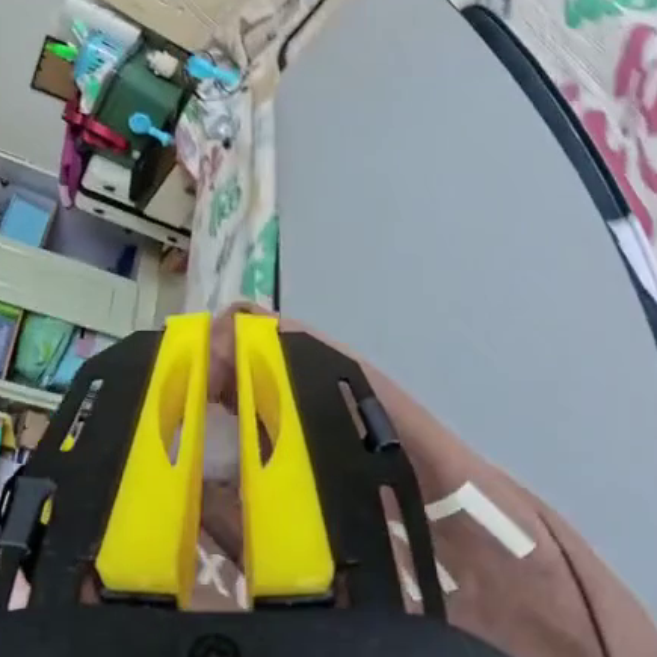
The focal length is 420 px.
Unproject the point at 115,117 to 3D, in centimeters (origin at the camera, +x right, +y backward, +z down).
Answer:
(-120.0, -212.4, -127.9)

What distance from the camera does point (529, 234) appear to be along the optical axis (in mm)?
580

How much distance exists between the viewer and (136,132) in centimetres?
220.6

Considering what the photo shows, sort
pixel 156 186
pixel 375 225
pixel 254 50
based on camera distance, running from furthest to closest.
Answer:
pixel 156 186, pixel 254 50, pixel 375 225

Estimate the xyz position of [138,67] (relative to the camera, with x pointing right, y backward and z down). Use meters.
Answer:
(-1.002, -1.994, -1.512)

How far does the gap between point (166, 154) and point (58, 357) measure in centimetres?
184.7

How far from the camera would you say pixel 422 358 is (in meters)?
0.665

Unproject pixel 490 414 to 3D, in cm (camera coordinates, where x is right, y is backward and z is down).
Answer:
(21.9, -55.4, 11.1)

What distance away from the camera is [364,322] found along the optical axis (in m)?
0.784

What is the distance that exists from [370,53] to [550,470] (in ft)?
3.351

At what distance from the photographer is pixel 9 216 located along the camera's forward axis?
2719mm

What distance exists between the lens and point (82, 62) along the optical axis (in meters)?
1.952

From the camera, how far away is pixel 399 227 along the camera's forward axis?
0.779 metres

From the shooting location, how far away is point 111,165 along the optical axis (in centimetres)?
238.0

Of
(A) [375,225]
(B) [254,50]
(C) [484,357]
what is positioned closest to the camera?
(C) [484,357]

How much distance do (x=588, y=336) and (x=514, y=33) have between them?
56.6 centimetres

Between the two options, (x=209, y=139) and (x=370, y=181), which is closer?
(x=370, y=181)

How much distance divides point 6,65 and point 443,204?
3.034 metres

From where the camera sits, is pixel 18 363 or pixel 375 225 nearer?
pixel 375 225

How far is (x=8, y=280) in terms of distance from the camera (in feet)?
8.506

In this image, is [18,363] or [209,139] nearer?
[209,139]

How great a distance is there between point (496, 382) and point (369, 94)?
0.751 meters

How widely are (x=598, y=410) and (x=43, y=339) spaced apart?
3.428 m
